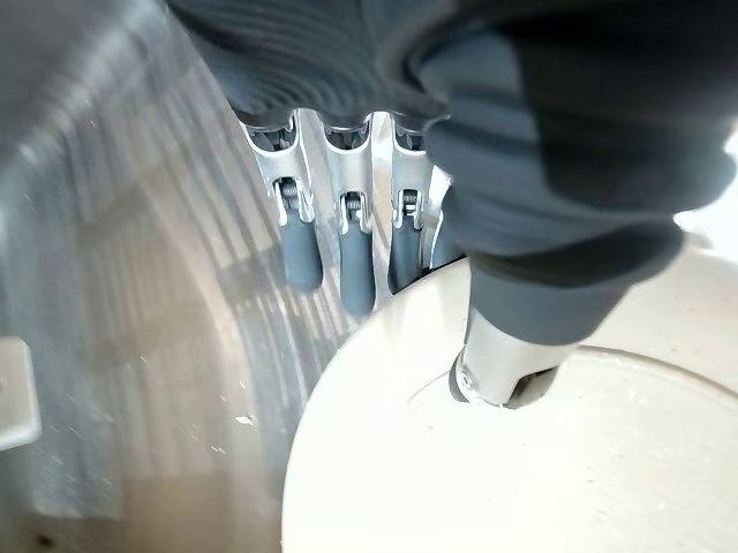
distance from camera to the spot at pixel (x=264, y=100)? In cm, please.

8.2 cm

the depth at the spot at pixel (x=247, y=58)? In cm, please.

6.9 cm

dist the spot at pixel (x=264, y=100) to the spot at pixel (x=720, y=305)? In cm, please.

16.4 cm

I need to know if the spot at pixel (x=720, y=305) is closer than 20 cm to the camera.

yes

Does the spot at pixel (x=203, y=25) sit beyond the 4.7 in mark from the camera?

no

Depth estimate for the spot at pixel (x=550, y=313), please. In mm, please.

71 mm

